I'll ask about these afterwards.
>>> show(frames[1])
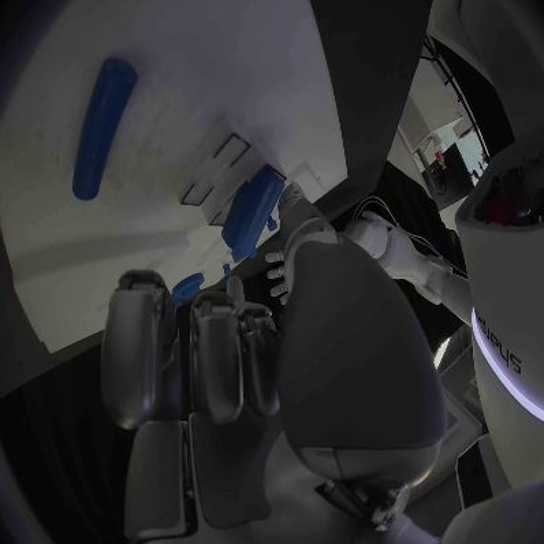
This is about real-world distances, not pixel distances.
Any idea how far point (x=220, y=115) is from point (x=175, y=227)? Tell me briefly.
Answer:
Estimated: 3.6 inches.
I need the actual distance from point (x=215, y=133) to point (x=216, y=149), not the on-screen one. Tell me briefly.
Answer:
Around 0.4 inches, point to point.
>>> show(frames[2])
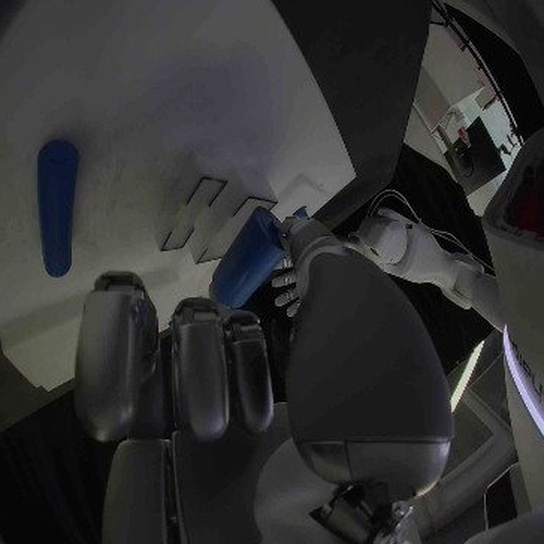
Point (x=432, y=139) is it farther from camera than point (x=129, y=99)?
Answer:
yes
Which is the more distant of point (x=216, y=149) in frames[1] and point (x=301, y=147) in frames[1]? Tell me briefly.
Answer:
point (x=301, y=147) in frames[1]
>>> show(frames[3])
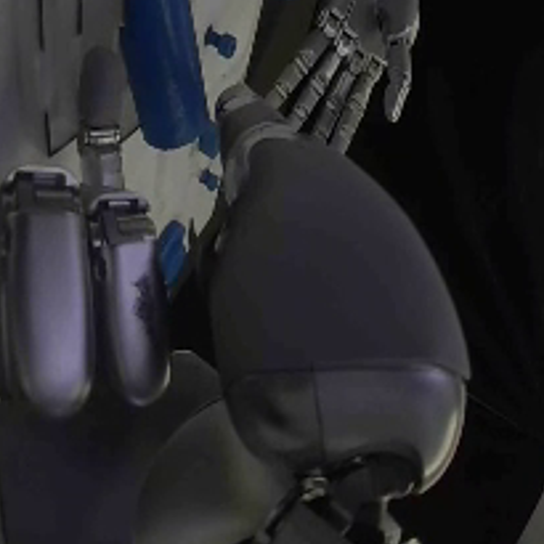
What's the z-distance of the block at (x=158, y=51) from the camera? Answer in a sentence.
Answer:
The depth is 4.6 inches.
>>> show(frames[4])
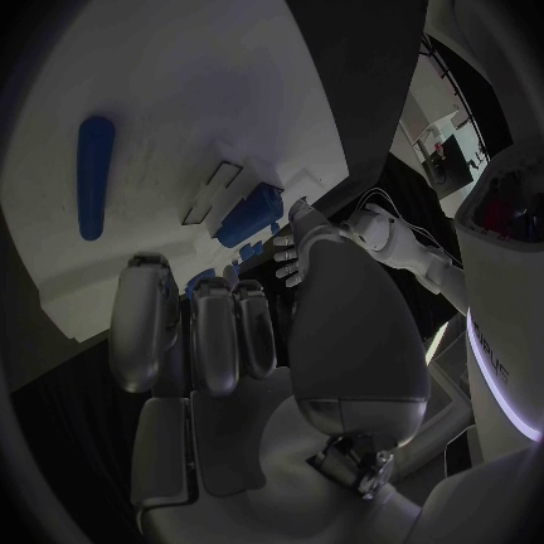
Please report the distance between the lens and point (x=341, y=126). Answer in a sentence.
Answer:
It's roughly 5.1 inches from the lens.
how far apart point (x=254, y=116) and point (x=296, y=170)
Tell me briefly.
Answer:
Just about 3.5 inches.
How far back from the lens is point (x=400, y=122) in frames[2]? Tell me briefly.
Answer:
Looks like 8.4 inches.
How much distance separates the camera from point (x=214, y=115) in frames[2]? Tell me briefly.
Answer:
Maybe 3.1 inches.
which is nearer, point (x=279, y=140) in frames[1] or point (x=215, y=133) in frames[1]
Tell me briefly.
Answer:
Going with point (x=215, y=133) in frames[1].
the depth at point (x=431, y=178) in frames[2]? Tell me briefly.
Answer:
Roughly 38.3 inches from the viewpoint.
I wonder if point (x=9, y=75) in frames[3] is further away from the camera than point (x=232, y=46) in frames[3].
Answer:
no
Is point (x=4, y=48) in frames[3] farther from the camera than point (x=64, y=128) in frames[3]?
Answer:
no
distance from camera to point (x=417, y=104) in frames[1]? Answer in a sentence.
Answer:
It's about 34.6 inches away.
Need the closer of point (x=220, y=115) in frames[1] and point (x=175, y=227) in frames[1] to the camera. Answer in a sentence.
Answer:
It looks like point (x=220, y=115) in frames[1] is nearer.
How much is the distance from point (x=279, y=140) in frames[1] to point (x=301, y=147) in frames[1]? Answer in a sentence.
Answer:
I get 1.3 inches.
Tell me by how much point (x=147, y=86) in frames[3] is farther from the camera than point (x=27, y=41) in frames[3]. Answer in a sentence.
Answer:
Point (x=147, y=86) in frames[3] is farther by 1.7 inches.
